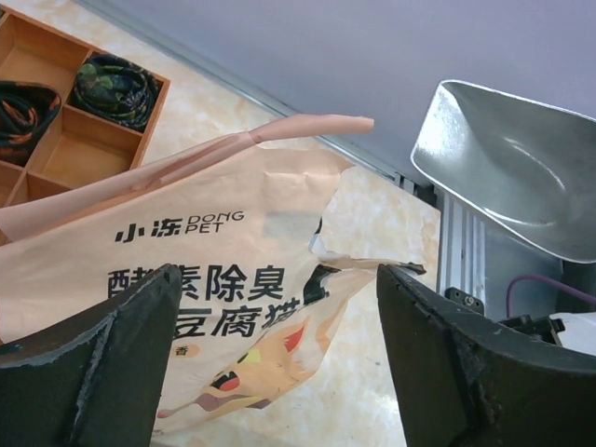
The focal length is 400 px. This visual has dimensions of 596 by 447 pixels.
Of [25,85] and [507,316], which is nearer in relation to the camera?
[25,85]

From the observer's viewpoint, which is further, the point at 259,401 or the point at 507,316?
the point at 507,316

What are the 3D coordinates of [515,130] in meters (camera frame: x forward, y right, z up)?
(0.250, 0.132, 0.056)

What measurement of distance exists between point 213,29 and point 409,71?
288 millimetres

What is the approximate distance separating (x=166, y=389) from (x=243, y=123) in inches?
15.21

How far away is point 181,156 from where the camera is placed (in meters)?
0.177

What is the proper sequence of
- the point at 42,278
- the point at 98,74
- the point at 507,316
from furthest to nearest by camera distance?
1. the point at 507,316
2. the point at 98,74
3. the point at 42,278

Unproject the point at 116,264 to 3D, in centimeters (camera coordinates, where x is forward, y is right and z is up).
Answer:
(20.3, -9.4, -2.1)

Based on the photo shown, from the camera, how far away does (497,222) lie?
247 millimetres

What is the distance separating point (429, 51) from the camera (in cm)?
54.7

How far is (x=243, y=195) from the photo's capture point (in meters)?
0.214

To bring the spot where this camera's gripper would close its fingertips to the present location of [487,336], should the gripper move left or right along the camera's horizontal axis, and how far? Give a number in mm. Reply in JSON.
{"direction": "right", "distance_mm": 47}

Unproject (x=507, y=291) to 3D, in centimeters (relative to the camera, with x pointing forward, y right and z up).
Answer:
(68.5, 34.9, -11.2)

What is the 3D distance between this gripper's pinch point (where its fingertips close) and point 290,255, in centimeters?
9.7

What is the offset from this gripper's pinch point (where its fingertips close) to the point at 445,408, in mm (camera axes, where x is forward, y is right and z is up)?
(-58, 41, -22)

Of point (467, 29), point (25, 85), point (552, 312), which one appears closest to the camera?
point (25, 85)

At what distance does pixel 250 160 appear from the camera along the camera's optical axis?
19.9cm

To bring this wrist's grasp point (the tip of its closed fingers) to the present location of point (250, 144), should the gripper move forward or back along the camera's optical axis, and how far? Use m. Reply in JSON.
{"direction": "forward", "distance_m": 0.043}

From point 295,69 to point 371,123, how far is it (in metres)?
0.449

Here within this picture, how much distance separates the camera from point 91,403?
0.078 meters

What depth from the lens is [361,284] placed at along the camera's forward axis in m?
0.326

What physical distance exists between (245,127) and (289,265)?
35.0cm

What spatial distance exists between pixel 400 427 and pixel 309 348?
25.2cm

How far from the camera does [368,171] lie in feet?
2.089

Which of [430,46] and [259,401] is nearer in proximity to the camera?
[259,401]

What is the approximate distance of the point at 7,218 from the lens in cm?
15.4

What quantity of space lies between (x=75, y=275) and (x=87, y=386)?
0.136 m
